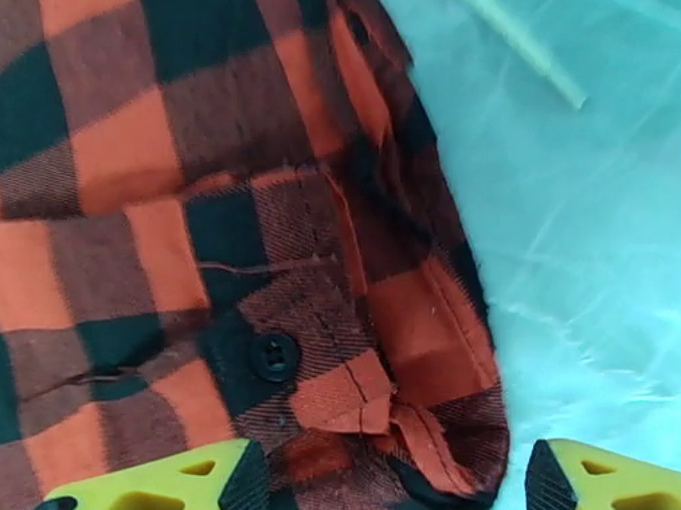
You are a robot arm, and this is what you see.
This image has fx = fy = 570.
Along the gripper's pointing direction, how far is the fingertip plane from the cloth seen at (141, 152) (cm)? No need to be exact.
9
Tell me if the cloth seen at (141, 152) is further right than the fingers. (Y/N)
N
